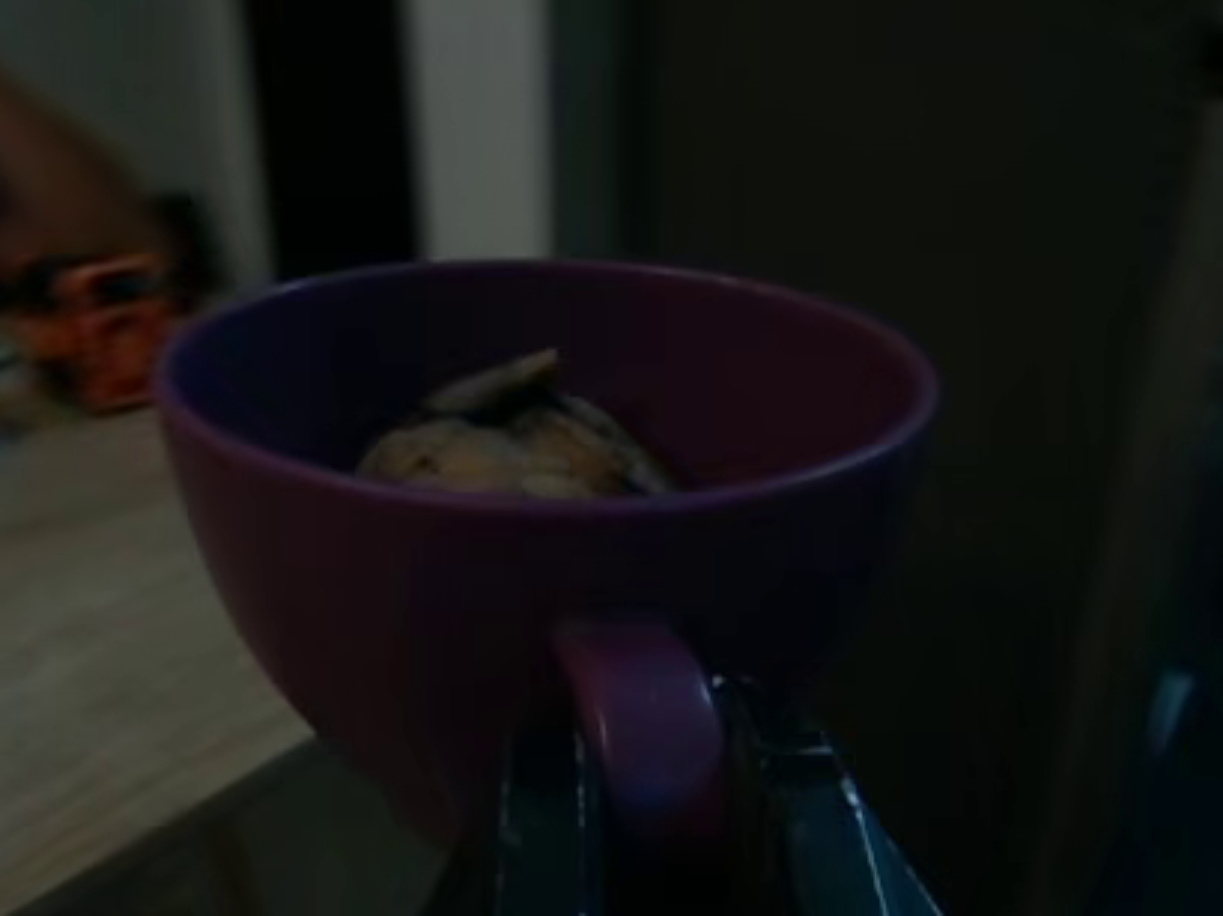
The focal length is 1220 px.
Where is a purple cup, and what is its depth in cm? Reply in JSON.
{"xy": [422, 619], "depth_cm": 11.1}
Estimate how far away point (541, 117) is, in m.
1.074
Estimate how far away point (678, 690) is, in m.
0.097
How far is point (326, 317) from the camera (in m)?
0.187
